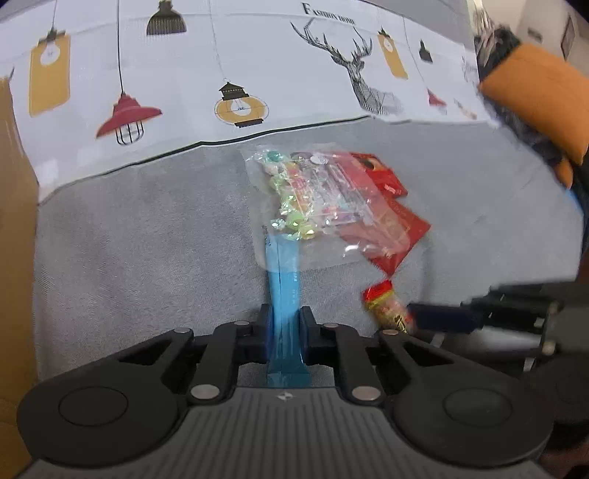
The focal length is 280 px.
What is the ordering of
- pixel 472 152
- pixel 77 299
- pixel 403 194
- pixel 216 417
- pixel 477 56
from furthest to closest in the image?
pixel 477 56
pixel 472 152
pixel 403 194
pixel 77 299
pixel 216 417

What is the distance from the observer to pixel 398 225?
0.21 meters

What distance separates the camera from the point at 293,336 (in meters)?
0.15

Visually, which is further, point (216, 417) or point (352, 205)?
point (352, 205)

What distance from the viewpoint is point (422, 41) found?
497 millimetres

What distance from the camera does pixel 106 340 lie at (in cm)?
12.9

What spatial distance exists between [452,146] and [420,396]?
18.39 inches

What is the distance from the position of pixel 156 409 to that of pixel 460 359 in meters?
0.09

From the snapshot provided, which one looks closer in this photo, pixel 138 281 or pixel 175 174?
pixel 138 281

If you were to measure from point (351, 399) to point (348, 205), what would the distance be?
0.629 ft

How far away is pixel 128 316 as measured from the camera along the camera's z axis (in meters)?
0.14

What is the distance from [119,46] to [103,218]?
23.9cm

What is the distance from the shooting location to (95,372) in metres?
0.06

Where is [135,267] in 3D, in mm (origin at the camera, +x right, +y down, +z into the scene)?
(-105, 14, 165)

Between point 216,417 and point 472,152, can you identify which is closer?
point 216,417

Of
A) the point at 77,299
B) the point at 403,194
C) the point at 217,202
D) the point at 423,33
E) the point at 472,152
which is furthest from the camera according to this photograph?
the point at 423,33

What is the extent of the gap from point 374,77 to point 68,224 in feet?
1.66

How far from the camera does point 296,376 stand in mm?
136

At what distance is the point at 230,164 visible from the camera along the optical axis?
245 millimetres

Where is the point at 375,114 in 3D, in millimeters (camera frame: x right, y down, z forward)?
(134, -210, 386)

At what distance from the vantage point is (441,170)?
0.33 m

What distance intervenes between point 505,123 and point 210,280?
3.156ft

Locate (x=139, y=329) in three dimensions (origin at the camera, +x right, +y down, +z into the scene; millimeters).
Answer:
(-89, 49, 140)
